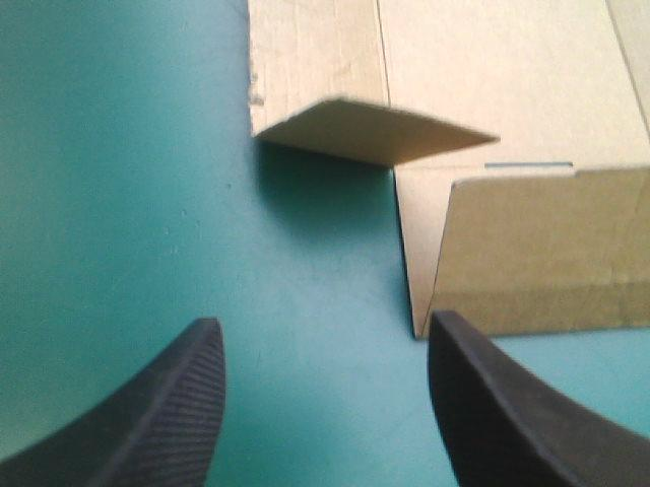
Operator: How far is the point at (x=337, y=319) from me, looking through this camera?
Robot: 29 cm.
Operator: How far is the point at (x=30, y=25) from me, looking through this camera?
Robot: 33 cm.
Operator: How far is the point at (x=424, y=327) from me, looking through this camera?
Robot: 28 cm.
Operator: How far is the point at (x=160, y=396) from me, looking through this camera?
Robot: 8 cm.
